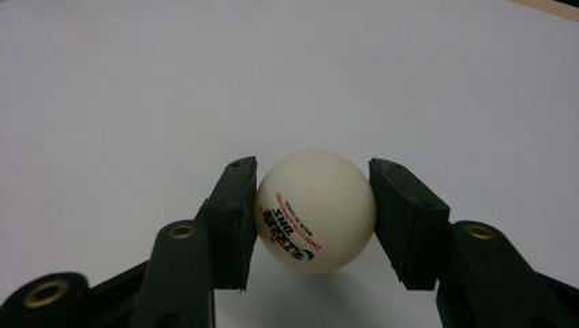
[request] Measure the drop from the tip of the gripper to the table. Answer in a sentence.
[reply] The tips are 1.5 inches up.
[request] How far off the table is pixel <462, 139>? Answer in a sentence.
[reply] It's 0.0 inches up.
